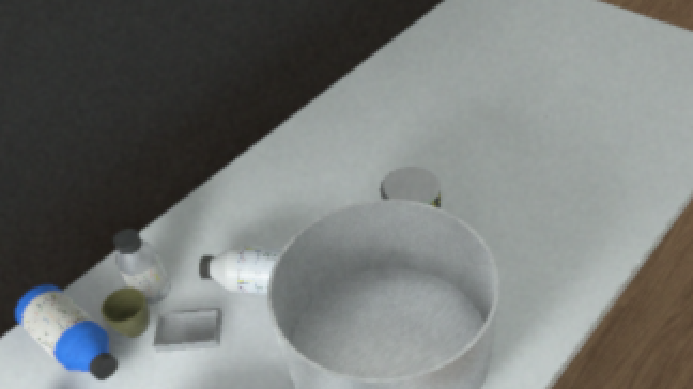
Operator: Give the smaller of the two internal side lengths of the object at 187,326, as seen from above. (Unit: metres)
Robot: 0.043
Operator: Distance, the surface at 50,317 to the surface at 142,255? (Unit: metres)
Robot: 0.125
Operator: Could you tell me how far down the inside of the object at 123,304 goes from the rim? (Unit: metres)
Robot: 0.039
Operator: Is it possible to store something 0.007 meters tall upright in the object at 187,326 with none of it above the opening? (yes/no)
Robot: Yes
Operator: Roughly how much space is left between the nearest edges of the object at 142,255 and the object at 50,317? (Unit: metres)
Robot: 0.059
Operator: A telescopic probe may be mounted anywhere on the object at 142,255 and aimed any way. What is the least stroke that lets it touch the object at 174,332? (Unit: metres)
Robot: 0.028
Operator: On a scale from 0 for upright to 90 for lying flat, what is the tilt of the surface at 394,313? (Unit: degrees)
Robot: 90
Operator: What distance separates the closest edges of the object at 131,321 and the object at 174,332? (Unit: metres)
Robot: 0.010
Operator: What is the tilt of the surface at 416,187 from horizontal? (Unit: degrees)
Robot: 0
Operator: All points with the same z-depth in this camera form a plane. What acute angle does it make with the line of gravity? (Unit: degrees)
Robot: 44
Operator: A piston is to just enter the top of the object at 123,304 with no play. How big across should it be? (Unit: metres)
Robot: 0.049
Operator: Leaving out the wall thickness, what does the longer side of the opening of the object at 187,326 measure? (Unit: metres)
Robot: 0.070
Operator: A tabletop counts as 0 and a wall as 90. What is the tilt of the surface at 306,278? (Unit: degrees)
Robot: 89
